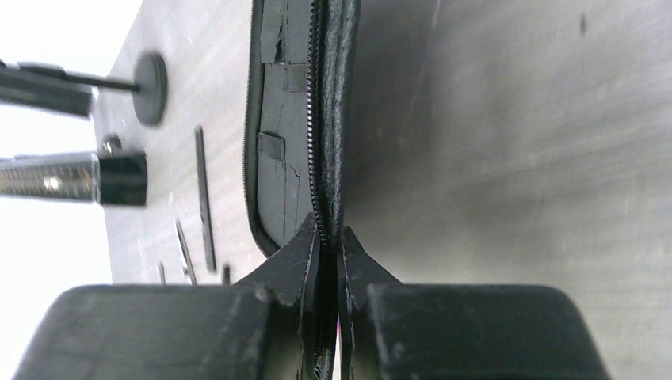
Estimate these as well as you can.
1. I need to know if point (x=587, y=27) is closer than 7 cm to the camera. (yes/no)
no
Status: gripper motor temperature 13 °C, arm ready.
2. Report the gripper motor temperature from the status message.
The gripper motor temperature is 13 °C.
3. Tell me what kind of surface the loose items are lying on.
They are lying on a smooth grey surface with a faint streaky grain.
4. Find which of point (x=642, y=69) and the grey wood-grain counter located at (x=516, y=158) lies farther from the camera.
The grey wood-grain counter located at (x=516, y=158) sits farther back.
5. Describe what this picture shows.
A gripper's dark fingers are at a black zippered case held above a grey surface, with several dark, slender items and other objects off to the left.
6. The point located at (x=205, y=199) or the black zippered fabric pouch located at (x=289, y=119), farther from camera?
The point located at (x=205, y=199) lies farther out.
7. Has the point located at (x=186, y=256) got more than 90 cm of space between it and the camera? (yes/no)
no
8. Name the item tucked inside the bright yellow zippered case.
The zippered case is black, not yellow.
